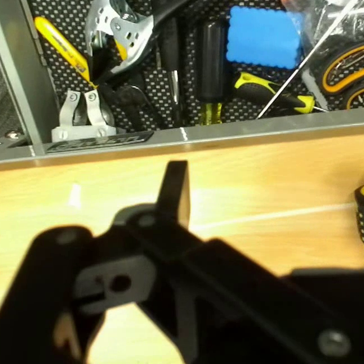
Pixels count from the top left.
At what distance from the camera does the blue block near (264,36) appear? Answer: 36.7 centimetres
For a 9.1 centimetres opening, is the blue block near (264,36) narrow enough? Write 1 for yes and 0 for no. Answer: 1
